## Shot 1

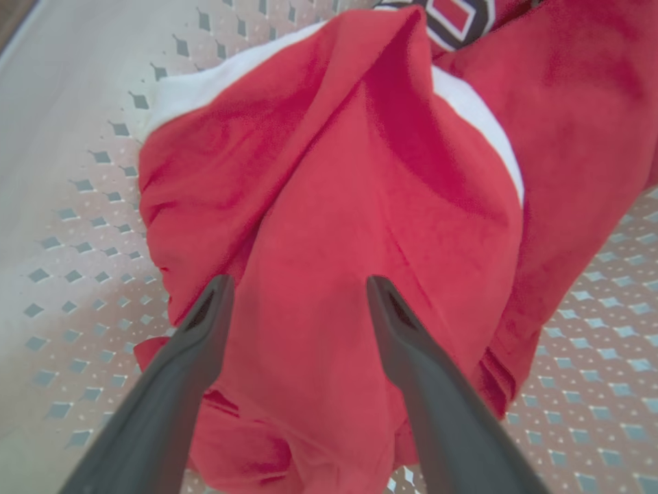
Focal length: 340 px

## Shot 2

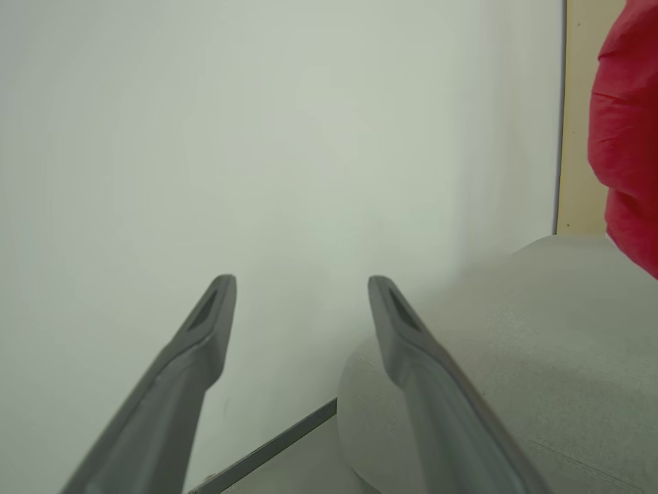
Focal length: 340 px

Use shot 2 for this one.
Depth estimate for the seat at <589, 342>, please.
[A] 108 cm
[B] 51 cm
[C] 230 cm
[B] 51 cm
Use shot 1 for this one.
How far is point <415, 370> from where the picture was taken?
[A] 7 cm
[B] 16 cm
[A] 7 cm
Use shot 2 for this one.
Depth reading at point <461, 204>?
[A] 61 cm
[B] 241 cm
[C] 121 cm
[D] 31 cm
[C] 121 cm
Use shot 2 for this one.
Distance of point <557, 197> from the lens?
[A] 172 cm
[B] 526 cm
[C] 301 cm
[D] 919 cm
[A] 172 cm
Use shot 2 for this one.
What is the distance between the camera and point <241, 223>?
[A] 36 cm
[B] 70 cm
[B] 70 cm
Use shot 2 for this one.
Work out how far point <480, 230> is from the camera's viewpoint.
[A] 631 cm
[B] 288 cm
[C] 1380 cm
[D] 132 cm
[D] 132 cm
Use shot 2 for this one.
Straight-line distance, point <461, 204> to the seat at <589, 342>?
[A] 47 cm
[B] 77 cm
[B] 77 cm
